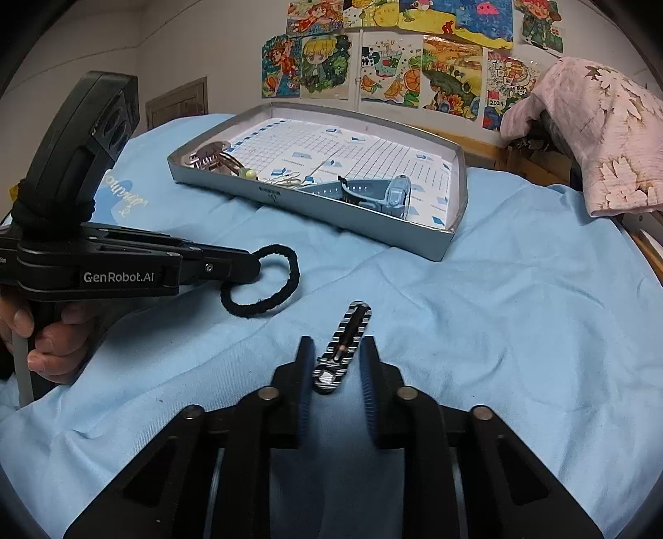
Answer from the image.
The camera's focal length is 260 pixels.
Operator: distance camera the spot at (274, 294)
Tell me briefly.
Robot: Approximately 13.5 centimeters.
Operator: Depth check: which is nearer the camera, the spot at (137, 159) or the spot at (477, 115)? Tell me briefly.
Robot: the spot at (137, 159)
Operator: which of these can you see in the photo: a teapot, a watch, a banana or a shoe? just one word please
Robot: watch
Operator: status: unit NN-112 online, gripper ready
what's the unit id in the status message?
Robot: the unit id is NN-112.
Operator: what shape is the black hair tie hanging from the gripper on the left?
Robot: a round loop
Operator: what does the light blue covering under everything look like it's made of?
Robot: soft fabric
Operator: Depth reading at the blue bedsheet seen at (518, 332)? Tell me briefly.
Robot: That's 9.5 centimeters.
